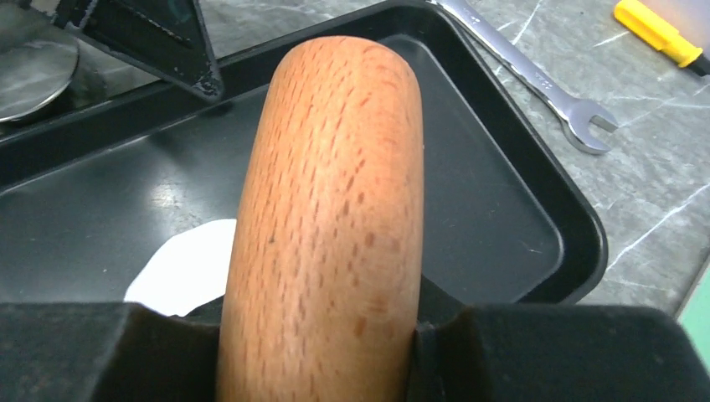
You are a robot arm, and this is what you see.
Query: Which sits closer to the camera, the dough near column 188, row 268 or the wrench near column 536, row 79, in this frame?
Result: dough
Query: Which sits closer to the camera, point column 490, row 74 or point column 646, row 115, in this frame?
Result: point column 490, row 74
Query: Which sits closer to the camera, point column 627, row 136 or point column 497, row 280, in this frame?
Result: point column 497, row 280
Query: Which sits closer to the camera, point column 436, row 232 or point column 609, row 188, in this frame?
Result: point column 436, row 232
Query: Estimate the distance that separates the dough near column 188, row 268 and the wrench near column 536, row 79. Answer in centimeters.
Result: 28.6
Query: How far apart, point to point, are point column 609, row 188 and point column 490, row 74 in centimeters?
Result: 12.8
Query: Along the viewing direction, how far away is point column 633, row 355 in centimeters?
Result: 3.1
